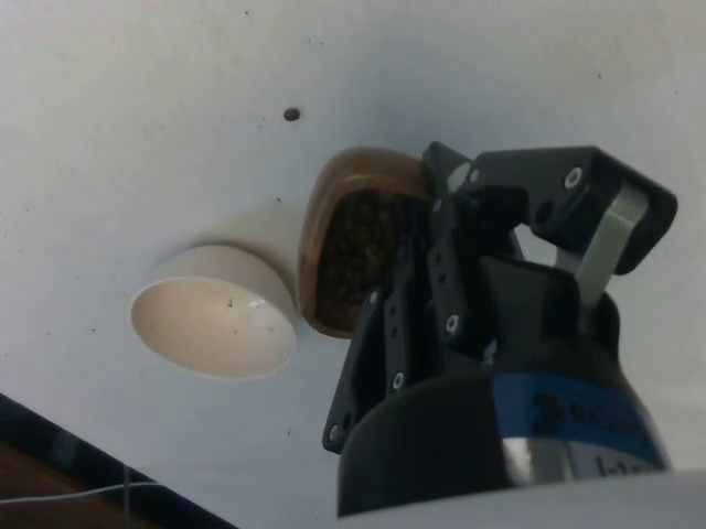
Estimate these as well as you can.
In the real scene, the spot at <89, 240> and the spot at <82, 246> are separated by 0.01 m, point to point.
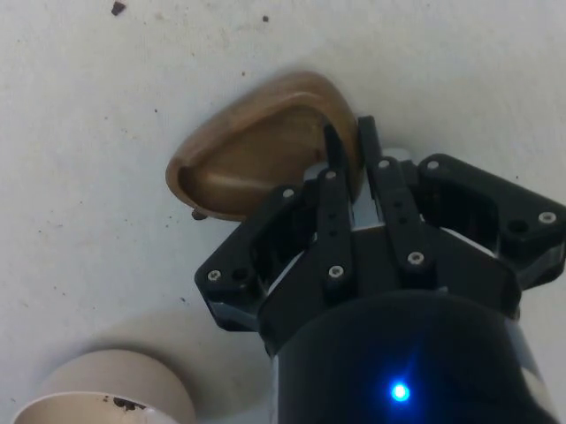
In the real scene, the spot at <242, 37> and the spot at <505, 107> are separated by 0.13 m, point to point.
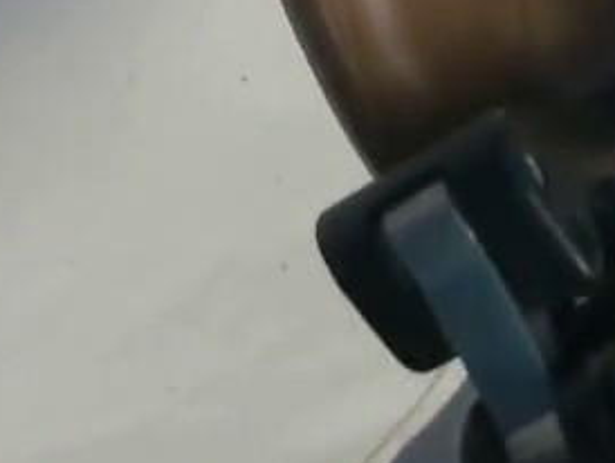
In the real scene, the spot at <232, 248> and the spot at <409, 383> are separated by 0.14 m, point to point.
